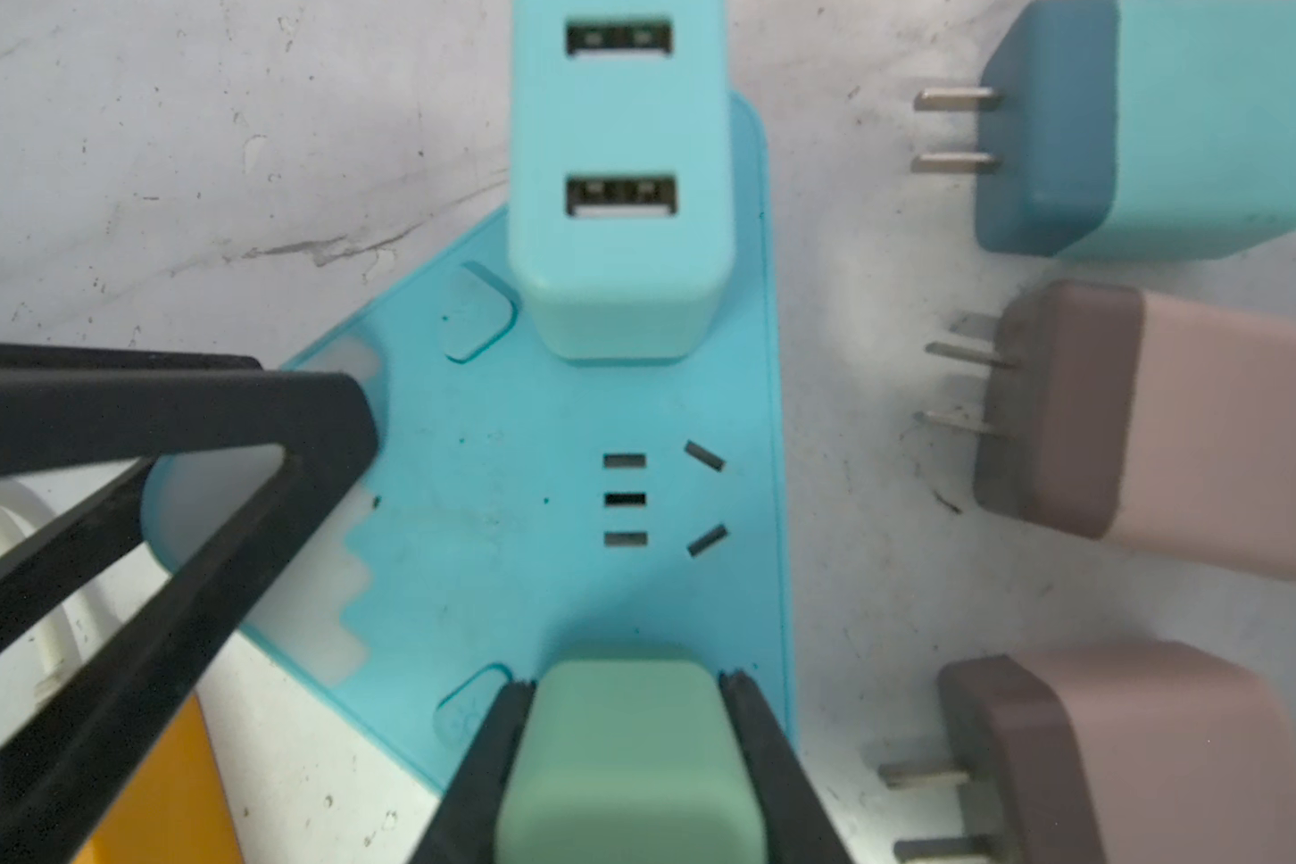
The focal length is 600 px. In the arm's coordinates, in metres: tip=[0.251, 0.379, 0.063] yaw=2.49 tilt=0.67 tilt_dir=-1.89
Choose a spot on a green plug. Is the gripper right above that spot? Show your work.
Green plug: pixel (628, 774)
Going straight down, the gripper lands at: (615, 710)
Error right in the image ≈ 0.010 m
Error up in the image ≈ 0.005 m, after correcting for the viewing angle (in raw pixels, the point is below the landing spot)
Image right, in the arm's axes = (cos(yaw), sin(yaw)) = (cos(2.49), sin(2.49)) = (-0.795, 0.606)
Image up, in the arm's axes = (-sin(yaw), cos(yaw)) = (-0.606, -0.795)
Move = error right × image right + error up × image up = 0.010 × (-0.795, 0.606) + 0.005 × (-0.606, -0.795) = (-0.011, 0.002) m
Goal = tip + move = (0.251, 0.379) + (-0.011, 0.002) = (0.240, 0.381) m
Length of the move = √((-0.011)² + 0.002²) = 0.011 m
Lined up (within 0.02 m)? 0.011 < 0.02, so yes
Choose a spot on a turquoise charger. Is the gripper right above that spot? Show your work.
Turquoise charger: pixel (619, 153)
Going straight down, the gripper lands at: (615, 710)
Error right in the image ≈ 0.010 m
Error up in the image ≈ 0.067 m
Image right, in the arm's axes = (cos(yaw), sin(yaw)) = (cos(2.49), sin(2.49)) = (-0.795, 0.606)
Image up, in the arm's axes = (-sin(yaw), cos(yaw)) = (-0.606, -0.795)
Move = error right × image right + error up × image up = 0.010 × (-0.795, 0.606) + 0.067 × (-0.606, -0.795) = (-0.049, -0.047) m
Goal = tip + move = (0.251, 0.379) + (-0.049, -0.047) = (0.202, 0.332) m
Length of the move = √((-0.049)² + (-0.047)²) = 0.068 m
Lined up (within 0.02 m)? 0.068 ≥ 0.02, so no
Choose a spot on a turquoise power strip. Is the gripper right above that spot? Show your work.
Turquoise power strip: pixel (517, 515)
Going straight down, the gripper lands at: (615, 710)
Error right in the image ≈ -0.018 m
Error up in the image ≈ 0.027 m
Image right, in the arm's axes = (cos(yaw), sin(yaw)) = (cos(2.49), sin(2.49)) = (-0.795, 0.606)
Image up, in the arm's axes = (-sin(yaw), cos(yaw)) = (-0.606, -0.795)
Move = error right × image right + error up × image up = -0.018 × (-0.795, 0.606) + 0.027 × (-0.606, -0.795) = (-0.002, -0.032) m
Goal = tip + move = (0.251, 0.379) + (-0.002, -0.032) = (0.249, 0.347) m
Length of the move = √((-0.002)² + (-0.032)²) = 0.032 m
Lined up (within 0.02 m)? 0.032 ≥ 0.02, so no
